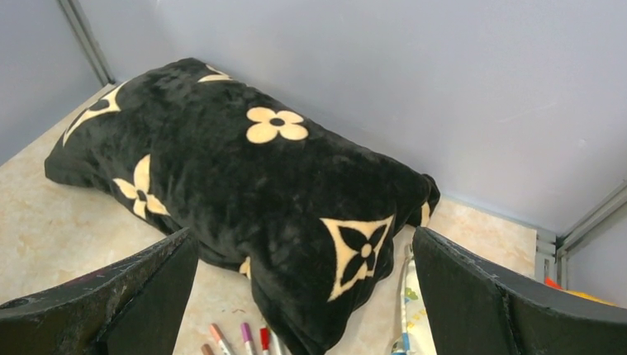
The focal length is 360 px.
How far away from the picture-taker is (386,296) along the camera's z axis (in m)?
0.619

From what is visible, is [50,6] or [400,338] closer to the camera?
[400,338]

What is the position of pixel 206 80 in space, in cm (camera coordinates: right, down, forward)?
(-19.7, -17.8, 66.1)

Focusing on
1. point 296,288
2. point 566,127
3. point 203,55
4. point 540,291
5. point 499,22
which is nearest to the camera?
point 540,291

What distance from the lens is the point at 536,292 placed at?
0.082m

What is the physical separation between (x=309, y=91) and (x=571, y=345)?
2.372ft

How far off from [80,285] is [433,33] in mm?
594

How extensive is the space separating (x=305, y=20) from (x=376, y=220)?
1.233ft

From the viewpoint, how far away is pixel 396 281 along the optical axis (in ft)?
2.084

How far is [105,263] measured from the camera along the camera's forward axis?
2.098 feet

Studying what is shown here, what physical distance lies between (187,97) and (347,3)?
310 mm

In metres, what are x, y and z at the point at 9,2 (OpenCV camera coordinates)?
(-0.620, -0.356, 0.734)

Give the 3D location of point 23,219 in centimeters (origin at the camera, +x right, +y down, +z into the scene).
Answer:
(-56.7, 8.1, 69.2)

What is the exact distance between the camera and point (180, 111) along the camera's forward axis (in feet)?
1.966

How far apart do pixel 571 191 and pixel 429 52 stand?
1.229 feet

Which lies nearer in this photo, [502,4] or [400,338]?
[502,4]

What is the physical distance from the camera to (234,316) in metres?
0.590

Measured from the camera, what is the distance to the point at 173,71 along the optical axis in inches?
27.00

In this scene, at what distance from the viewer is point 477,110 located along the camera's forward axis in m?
0.622

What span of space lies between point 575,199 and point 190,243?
75.2cm

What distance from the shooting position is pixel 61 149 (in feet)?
2.176

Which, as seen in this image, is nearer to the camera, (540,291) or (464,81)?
(540,291)

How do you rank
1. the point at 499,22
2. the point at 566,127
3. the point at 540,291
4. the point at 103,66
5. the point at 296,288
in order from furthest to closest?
the point at 103,66 > the point at 566,127 > the point at 499,22 > the point at 296,288 > the point at 540,291
